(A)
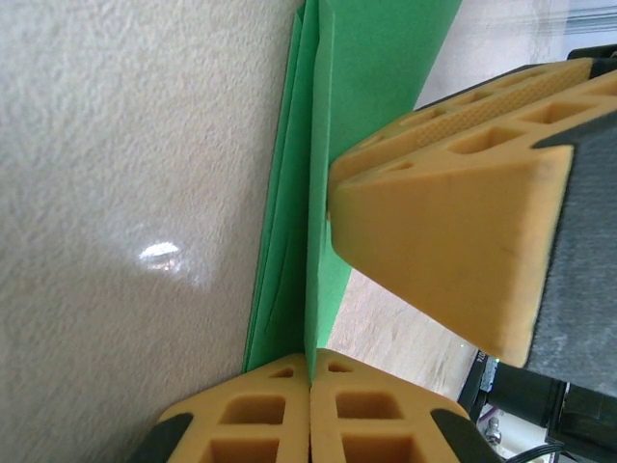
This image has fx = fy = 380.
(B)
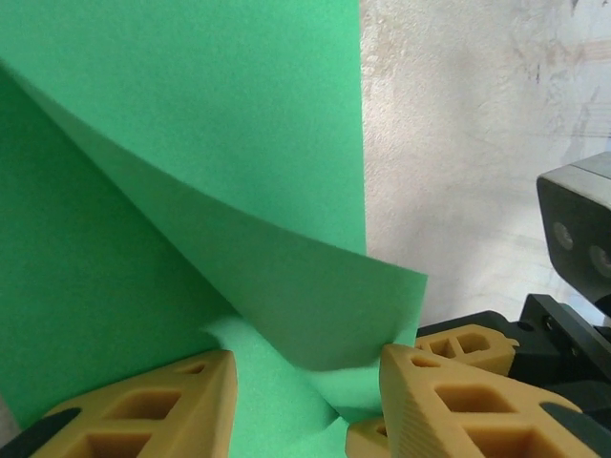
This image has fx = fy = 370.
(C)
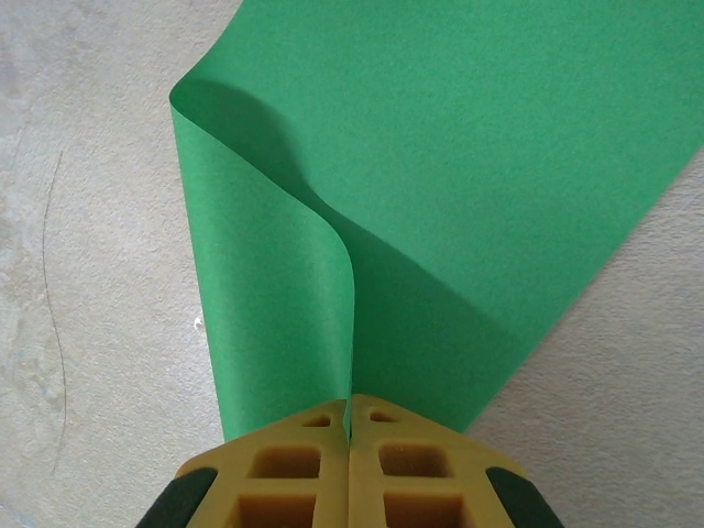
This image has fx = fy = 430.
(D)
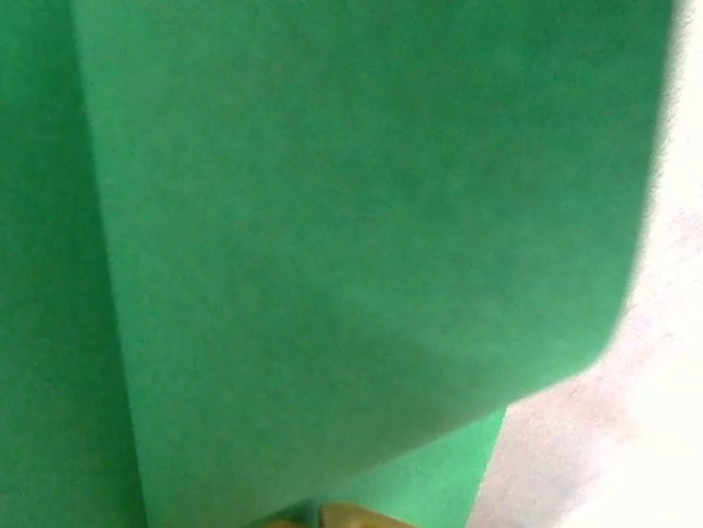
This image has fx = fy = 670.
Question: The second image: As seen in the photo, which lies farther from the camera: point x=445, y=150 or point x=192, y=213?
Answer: point x=445, y=150

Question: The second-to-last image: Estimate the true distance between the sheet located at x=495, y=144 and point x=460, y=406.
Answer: approx. 2.0 in

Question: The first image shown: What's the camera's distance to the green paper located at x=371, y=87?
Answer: approx. 3.6 in

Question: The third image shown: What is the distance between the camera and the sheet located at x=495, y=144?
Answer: approx. 3.2 in

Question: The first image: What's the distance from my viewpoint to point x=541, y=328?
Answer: approx. 2.2 in

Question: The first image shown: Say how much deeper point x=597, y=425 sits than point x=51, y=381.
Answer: approx. 10.5 in

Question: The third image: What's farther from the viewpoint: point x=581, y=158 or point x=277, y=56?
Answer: point x=277, y=56

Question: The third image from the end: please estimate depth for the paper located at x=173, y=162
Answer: approx. 2.9 in

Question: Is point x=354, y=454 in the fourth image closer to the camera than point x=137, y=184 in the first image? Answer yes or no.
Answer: no

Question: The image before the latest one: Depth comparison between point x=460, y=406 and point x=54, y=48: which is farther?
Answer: point x=54, y=48

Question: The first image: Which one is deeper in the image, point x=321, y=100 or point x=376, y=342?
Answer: point x=376, y=342

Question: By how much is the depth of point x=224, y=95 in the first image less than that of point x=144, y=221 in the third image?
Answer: 2.1 in

